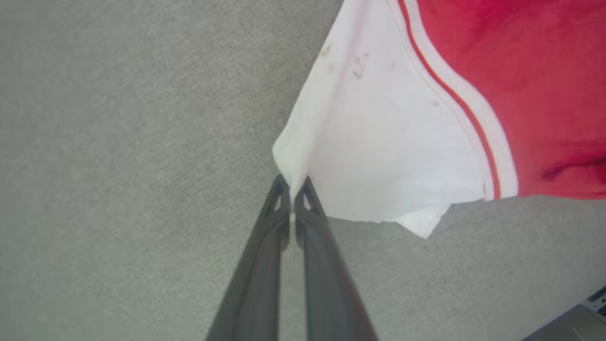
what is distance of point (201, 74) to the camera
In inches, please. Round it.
Maybe 6 inches.
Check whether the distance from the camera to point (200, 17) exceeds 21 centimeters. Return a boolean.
False
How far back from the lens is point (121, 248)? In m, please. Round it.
Its depth is about 0.17 meters.
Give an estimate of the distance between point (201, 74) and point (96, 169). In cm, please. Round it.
Around 11 centimeters, point to point.
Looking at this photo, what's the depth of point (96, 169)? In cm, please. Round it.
Point (96, 169) sits about 17 centimeters away.
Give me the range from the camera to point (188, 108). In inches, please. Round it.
Somewhere near 6 inches.
